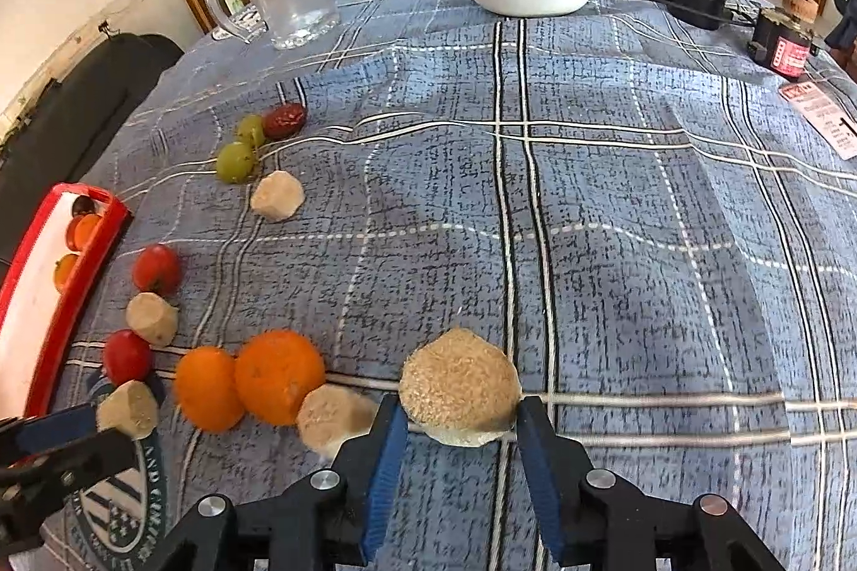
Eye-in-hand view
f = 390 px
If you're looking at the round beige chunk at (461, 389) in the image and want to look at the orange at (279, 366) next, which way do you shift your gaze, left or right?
left
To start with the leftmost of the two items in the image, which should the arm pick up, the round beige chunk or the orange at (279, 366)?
the orange
